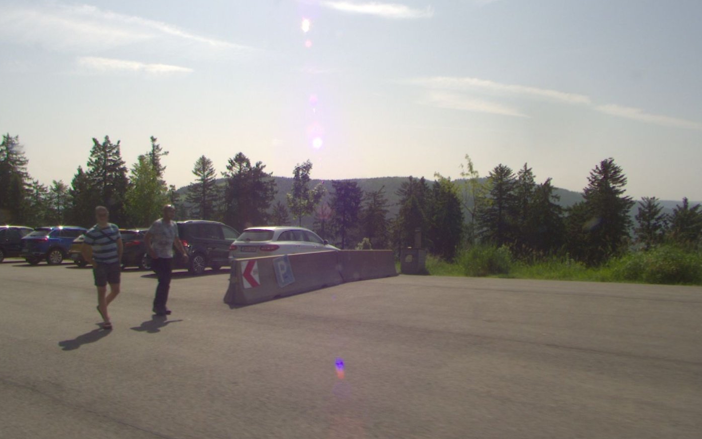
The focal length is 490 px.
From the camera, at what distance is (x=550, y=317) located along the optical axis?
808 centimetres

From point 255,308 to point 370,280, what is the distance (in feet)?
18.2

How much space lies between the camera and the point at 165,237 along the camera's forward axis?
8.02 m

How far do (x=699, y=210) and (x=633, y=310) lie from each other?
84399 mm

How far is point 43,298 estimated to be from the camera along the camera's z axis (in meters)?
9.74

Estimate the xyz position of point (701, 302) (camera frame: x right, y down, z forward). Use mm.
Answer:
(6702, 1524, 9855)

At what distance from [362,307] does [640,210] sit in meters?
84.1

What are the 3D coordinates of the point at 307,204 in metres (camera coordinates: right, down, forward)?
(-1.91, -0.63, 21.25)

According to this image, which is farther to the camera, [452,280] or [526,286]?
[452,280]

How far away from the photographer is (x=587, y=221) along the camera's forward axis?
80.0 metres

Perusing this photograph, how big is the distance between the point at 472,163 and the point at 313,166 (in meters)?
6.60

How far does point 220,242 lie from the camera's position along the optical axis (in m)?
15.7

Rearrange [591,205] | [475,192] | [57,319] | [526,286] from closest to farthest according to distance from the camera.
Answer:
[57,319] < [526,286] < [475,192] < [591,205]

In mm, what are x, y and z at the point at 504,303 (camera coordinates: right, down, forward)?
(2906, 1530, 9579)

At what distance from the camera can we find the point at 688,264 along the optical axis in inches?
557

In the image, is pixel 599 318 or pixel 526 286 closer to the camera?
pixel 599 318

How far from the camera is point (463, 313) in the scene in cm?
837

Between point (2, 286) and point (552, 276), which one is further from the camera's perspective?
point (552, 276)

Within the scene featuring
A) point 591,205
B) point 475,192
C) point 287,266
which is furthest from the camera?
point 591,205

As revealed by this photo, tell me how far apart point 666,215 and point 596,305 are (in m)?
80.4

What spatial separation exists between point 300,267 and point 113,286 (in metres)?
4.52

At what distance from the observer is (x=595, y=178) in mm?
79196

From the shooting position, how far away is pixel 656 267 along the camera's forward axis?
14.2 m
